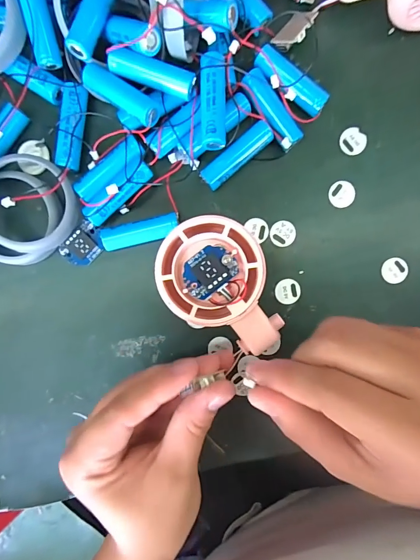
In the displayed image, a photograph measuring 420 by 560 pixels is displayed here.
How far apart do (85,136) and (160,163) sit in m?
0.05

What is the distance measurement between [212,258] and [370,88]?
6.07 inches

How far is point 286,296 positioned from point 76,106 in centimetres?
17.5

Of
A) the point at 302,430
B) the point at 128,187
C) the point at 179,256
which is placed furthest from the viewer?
the point at 128,187

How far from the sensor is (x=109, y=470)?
15.4 cm

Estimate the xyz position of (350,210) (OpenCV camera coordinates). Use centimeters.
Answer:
(9.1, -4.4, 22.4)

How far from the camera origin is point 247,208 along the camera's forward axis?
22.5 cm

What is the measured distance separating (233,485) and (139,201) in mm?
260

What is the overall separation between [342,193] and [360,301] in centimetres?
7.1

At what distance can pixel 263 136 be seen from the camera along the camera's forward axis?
0.21m

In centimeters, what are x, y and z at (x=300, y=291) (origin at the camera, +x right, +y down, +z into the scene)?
(6.0, 0.8, 22.5)

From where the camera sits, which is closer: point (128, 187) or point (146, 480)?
point (146, 480)

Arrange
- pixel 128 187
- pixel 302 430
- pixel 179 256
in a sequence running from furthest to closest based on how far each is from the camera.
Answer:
pixel 128 187
pixel 179 256
pixel 302 430

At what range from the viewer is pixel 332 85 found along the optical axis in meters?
0.22

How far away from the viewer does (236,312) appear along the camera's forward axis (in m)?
0.17

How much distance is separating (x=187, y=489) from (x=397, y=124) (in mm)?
248

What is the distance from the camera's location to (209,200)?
225 mm

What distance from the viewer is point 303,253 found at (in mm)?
225

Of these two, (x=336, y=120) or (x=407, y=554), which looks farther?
(x=336, y=120)

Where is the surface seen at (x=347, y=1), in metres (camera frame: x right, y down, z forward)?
(0.081, -0.162, 0.211)

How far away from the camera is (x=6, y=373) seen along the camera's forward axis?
229 millimetres

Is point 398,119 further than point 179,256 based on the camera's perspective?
Yes

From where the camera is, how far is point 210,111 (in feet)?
0.64
